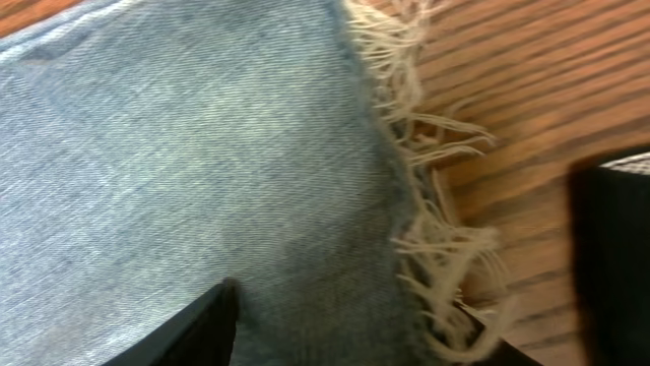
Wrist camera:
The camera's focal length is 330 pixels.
need to line up on the denim located at column 197, row 173, how much each way
A: 0.037 m right; 0.033 m down
B: 0.037 m left; 0.033 m up
C: 0.037 m right; 0.033 m up
D: 0.037 m left; 0.033 m down
B
How far is the denim located at column 197, row 173 in front of your fingers, counting only the direction they point?
A: 0.038 m
B: 0.018 m
B
